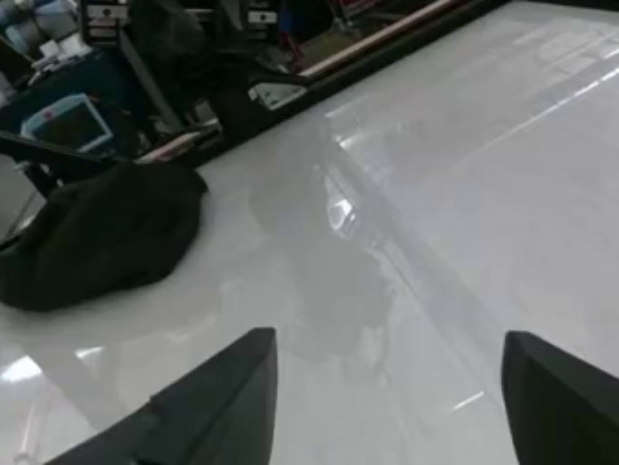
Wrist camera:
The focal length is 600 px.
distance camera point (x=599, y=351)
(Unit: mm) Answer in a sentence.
Looking through the camera, point (x=599, y=351) is about 243 millimeters away.
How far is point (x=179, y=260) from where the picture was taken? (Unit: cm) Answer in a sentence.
Measured from the camera, point (x=179, y=260) is 51.6 centimeters away.
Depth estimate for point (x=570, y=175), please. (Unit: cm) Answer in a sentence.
The z-distance from the camera to point (x=570, y=175) is 35.8 centimeters.
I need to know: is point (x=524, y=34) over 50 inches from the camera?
No
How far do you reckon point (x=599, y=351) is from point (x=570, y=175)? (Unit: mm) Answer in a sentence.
The segment joining point (x=599, y=351) and point (x=570, y=175) has a length of 148 millimeters.
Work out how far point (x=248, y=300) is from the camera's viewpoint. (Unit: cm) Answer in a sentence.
The distance from the camera to point (x=248, y=300) is 41.0 centimeters.
